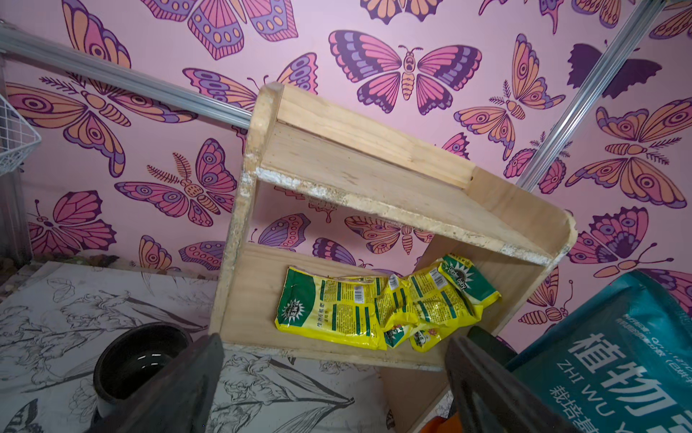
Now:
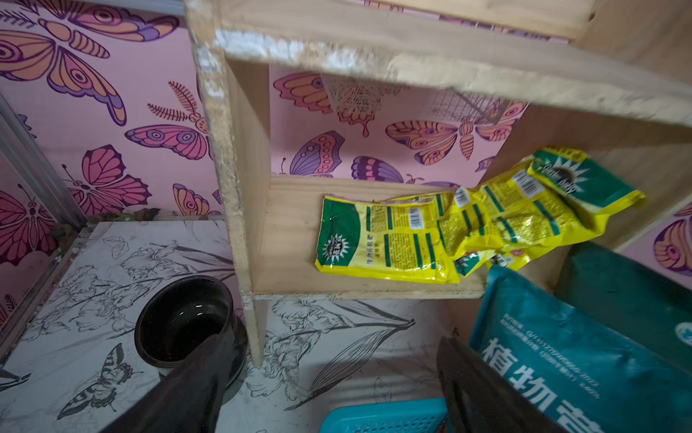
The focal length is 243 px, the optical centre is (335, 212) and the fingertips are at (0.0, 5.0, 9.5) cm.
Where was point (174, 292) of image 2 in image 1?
[140, 336]
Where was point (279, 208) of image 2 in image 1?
[249, 271]
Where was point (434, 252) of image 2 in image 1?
[370, 322]
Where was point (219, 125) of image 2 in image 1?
[240, 210]
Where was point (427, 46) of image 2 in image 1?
[365, 190]
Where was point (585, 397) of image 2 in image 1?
out of view
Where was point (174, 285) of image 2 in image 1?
[140, 329]
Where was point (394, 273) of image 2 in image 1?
[338, 337]
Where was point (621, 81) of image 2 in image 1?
[467, 224]
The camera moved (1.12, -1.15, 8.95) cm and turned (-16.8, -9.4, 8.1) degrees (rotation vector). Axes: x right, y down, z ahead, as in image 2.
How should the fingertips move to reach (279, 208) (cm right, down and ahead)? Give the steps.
Match in image 1: (249, 271)
Lens distortion: small
Without the rotation = (249, 271) rotated by (16.8, 9.4, -8.1) degrees = (297, 206)
Parallax in x = 297 − 279 = 18 px
Pixels from centre = 297 − 335 = -38 px
Depth = (focal length × move right − pixels from centre × move ahead) ÷ parallax = (243 × 1.12 − (-38) × 8.95) ÷ 18 = (272.16 − (-340.1)) ÷ 18 = 612.26 ÷ 18 = 34.0 cm
Right of the camera = (x − centre x) × depth ÷ focal length = (279 − 335) × 34.0 ÷ 243 = -7.8 cm
Down from the camera = (y − centre y) × depth ÷ focal length = (208 − 212) × 34.0 ÷ 243 = -0.6 cm
From the fingertips = (right, down, depth) − fingertips = (-7.8, -0.6, 34.0) − (0.0, 5.0, 9.5) = (-7.8, -5.6, 24.5) cm
Between the fingers? no
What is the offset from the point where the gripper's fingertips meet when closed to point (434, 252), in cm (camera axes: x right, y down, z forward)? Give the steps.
Match in image 1: (370, 322)
Lens distortion: small
Without the rotation = (370, 322) rotated by (16.8, 9.4, -8.1) degrees = (417, 239)
Parallax in x = 417 − 434 = -17 px
Pixels from centre = 417 − 335 = 82 px
Depth = (focal length × move right − pixels from centre × move ahead) ÷ parallax = (243 × 1.12 − 82 × 8.95) ÷ (-17) = (272.16 − 733.9) ÷ (-17) = -461.74 ÷ (-17) = 27.2 cm
Right of the camera ≈ 11.2 cm
Down from the camera ≈ 4.2 cm
From the fingertips = (right, down, depth) − fingertips = (11.2, 4.2, 27.2) − (0.0, 5.0, 9.5) = (11.2, -0.8, 17.7) cm
Between the fingers? no
